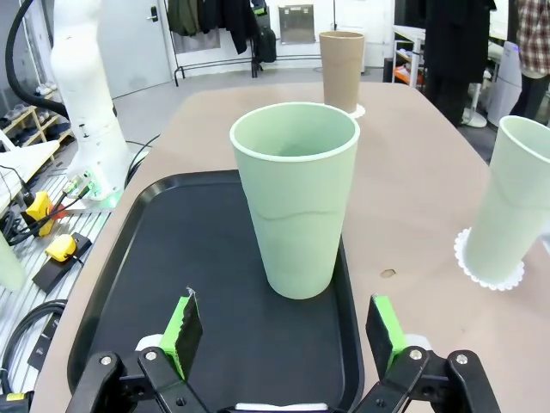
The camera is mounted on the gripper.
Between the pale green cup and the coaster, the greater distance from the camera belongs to the coaster.
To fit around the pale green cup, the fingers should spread 74mm.
